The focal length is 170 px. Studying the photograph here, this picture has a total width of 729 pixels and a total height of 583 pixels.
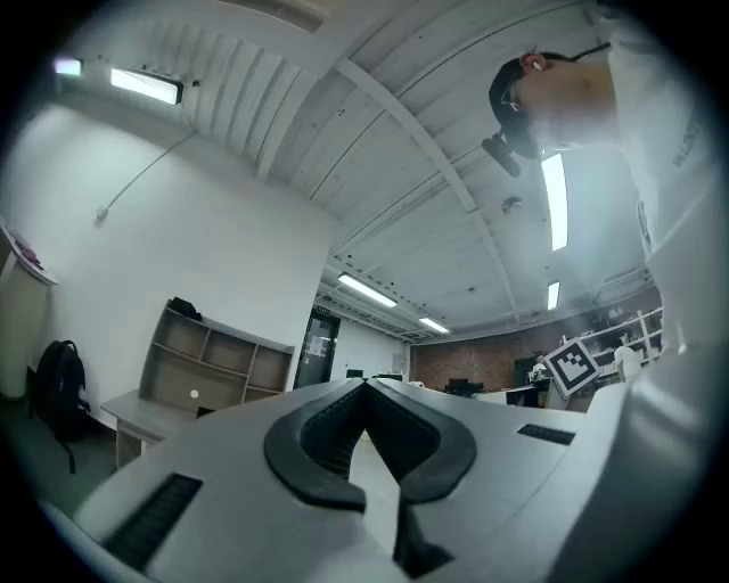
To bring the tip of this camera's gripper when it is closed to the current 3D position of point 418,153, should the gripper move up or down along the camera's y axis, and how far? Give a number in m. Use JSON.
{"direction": "up", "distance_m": 1.297}

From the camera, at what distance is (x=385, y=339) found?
545.6 cm

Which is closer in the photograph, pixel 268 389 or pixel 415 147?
pixel 268 389

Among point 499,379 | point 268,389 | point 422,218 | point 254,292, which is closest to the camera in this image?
point 268,389

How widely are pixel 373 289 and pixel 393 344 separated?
3493mm

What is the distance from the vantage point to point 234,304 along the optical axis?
1036 mm

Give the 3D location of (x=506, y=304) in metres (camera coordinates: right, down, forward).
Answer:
(3.306, 0.312, 3.317)

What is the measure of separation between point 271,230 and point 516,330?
561.9 cm

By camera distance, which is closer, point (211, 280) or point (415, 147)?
point (211, 280)

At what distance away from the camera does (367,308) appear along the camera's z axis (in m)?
3.943

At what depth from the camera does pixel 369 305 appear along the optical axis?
3.959 metres

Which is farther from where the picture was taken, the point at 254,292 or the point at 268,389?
the point at 254,292

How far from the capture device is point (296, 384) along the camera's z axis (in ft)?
11.573

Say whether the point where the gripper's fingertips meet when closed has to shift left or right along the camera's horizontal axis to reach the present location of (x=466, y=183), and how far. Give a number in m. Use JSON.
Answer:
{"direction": "right", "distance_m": 1.017}

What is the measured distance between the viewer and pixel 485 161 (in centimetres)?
115.4

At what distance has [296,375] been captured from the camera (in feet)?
11.823

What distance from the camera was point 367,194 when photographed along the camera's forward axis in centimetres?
171.8

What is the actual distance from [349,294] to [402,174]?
101.30 inches

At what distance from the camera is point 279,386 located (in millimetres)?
1093

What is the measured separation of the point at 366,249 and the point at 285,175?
145.3cm

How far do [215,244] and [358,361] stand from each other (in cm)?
444.9

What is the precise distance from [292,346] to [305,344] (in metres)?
3.078

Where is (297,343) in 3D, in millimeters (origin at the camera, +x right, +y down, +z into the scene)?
(-532, 417, 1284)

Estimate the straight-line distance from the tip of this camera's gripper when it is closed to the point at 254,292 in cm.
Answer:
134.4

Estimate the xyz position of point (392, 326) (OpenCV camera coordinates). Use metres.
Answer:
(0.857, 1.077, 5.143)

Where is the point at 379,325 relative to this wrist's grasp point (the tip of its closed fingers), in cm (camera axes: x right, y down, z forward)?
(45.6, 96.9, 496.3)

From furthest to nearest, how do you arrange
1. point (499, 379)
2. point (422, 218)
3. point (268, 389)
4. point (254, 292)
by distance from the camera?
1. point (499, 379)
2. point (422, 218)
3. point (254, 292)
4. point (268, 389)
